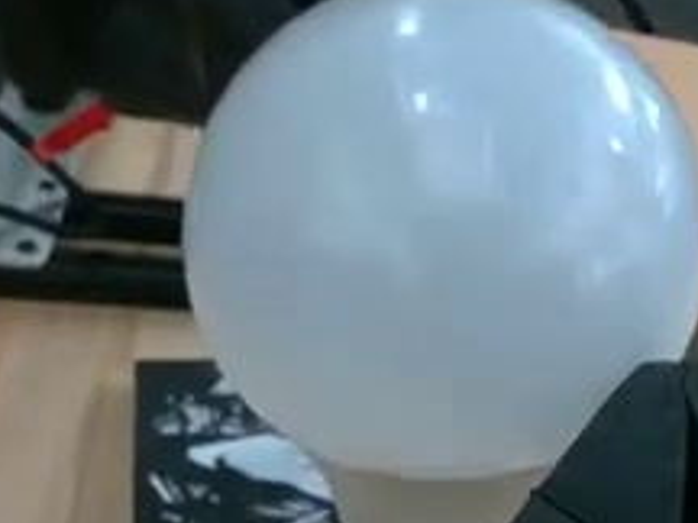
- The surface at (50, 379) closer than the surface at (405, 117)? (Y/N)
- N
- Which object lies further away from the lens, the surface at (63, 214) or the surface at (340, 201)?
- the surface at (63, 214)
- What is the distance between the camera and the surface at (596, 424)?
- 9 centimetres
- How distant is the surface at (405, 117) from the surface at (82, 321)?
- 46 centimetres
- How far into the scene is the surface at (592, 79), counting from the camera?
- 11 centimetres
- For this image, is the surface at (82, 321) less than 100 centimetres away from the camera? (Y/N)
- Y
